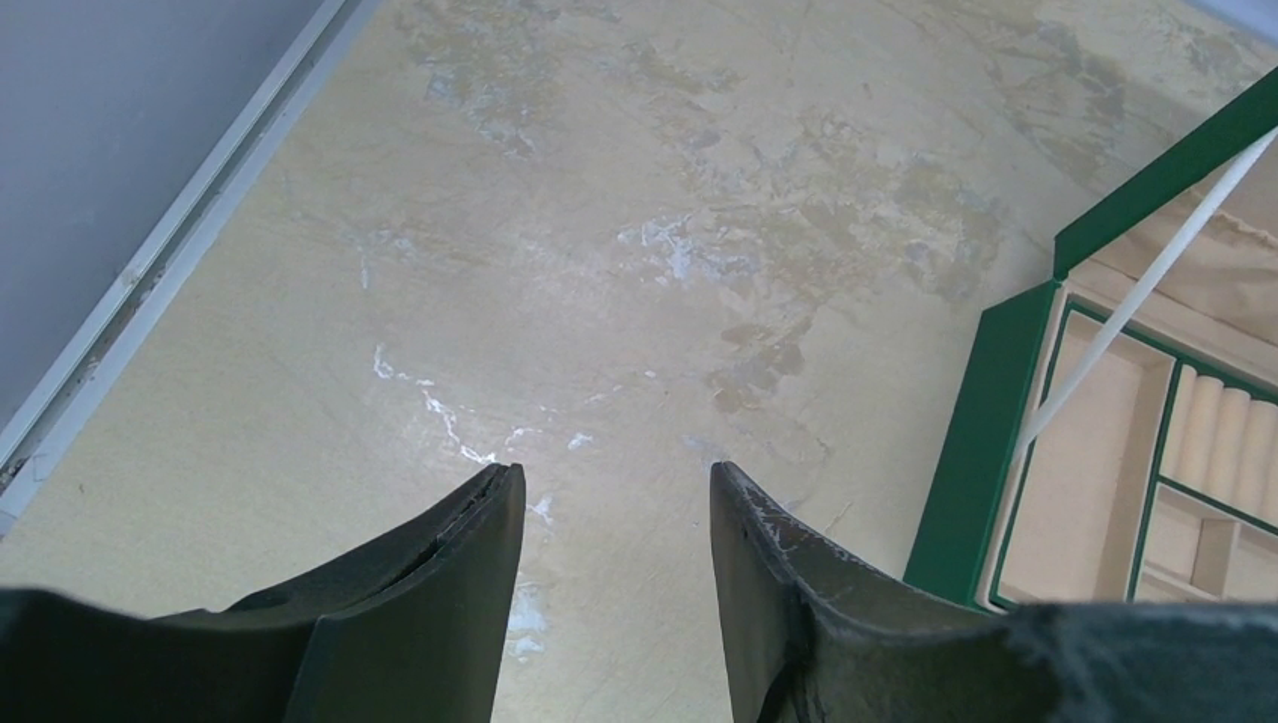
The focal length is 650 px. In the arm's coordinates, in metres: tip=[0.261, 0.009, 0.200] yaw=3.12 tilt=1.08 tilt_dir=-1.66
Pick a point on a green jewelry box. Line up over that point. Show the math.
Green jewelry box: at (1129, 512)
Going straight down, the gripper lands at: (584, 507)
Gap right in the image: about 0.264 m
Gap up in the image: about -0.002 m
Image right, in the arm's axes = (cos(yaw), sin(yaw)) = (cos(3.12), sin(3.12)) = (-1.000, 0.022)
Image up, in the arm's axes = (-sin(yaw), cos(yaw)) = (-0.022, -1.000)
Move = gap right * image right + gap up * image up = 0.264 * (-1.000, 0.022) + (-0.002) * (-0.022, -1.000) = (-0.264, 0.008) m
Target = tip + move = (0.261, 0.009) + (-0.264, 0.008) = (-0.003, 0.017) m
Length of the move = sqrt((-0.264)^2 + 0.008^2) = 0.264 m
Lined up already (within 0.02 m)? 0.264 >= 0.02, so no
